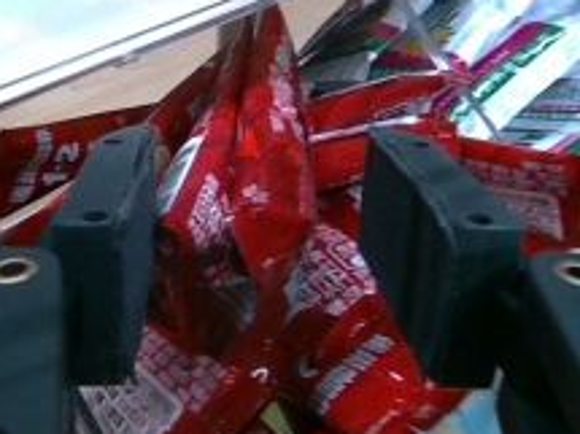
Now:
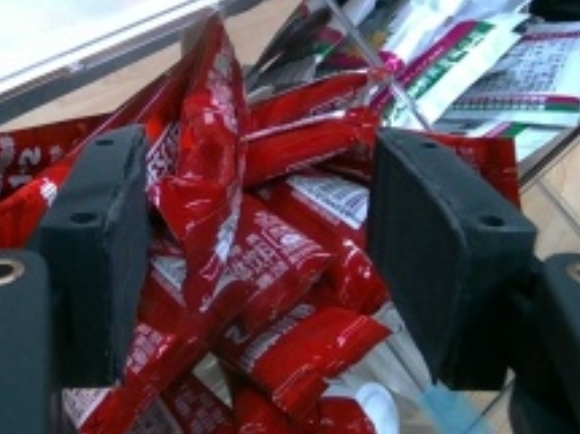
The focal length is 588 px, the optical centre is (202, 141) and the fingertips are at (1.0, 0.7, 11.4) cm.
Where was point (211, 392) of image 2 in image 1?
[272, 430]
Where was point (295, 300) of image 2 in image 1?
[370, 331]
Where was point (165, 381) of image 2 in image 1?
[233, 426]
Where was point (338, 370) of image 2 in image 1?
[430, 420]
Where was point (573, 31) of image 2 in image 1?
out of view
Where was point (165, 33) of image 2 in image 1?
[223, 23]
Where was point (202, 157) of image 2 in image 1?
[267, 160]
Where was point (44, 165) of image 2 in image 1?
[80, 163]
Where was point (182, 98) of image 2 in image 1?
[241, 92]
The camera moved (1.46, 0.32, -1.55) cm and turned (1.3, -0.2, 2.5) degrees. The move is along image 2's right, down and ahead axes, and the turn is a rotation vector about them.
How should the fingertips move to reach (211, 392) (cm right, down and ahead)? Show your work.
In image 1: (272, 430)
Lens distortion: small
Without the rotation = (272, 430) rotated by (-1.3, 0.2, -2.5) degrees = (288, 443)
Disparity in x = 288 - 211 = 77 px
Pixels from centre = 288 - 202 = 86 px
Depth = (focal length * move right - pixels from centre * move ahead) / disparity = (588 * 1.46 - 86 * (-1.55)) / 77 = (858.48 - (-133.3)) / 77 = 991.78 / 77 = 12.9 cm
Right of the camera = (x - centre x) * depth / focal length = (211 - 202) * 12.9 / 588 = 0.2 cm
Down from the camera = (y - centre y) * depth / focal length = (392 - 141) * 12.9 / 588 = 5.5 cm
Offset = (right, down, depth) - fingertips = (0.2, 5.5, 12.9) - (1.0, 0.7, 11.4) = (-0.8, 4.8, 1.5) cm
If I closed now, would that point be between the fingertips? no
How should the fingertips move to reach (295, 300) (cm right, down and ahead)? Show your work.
In image 1: (370, 331)
Lens distortion: small
Without the rotation = (370, 331) rotated by (-1.3, 0.2, -2.5) degrees = (382, 338)
Disparity in x = 382 - 295 = 87 px
Pixels from centre = 382 - 202 = 180 px
Depth = (focal length * move right - pixels from centre * move ahead) / disparity = (588 * 1.46 - 180 * (-1.55)) / 87 = (858.48 - (-279)) / 87 = 1137.48 / 87 = 13.1 cm
Right of the camera = (x - centre x) * depth / focal length = (295 - 202) * 13.1 / 588 = 2.1 cm
Down from the camera = (y - centre y) * depth / focal length = (300 - 141) * 13.1 / 588 = 3.5 cm
Offset = (right, down, depth) - fingertips = (2.1, 3.5, 13.1) - (1.0, 0.7, 11.4) = (1.1, 2.8, 1.7) cm
If I closed now, would that point be between the fingertips? no
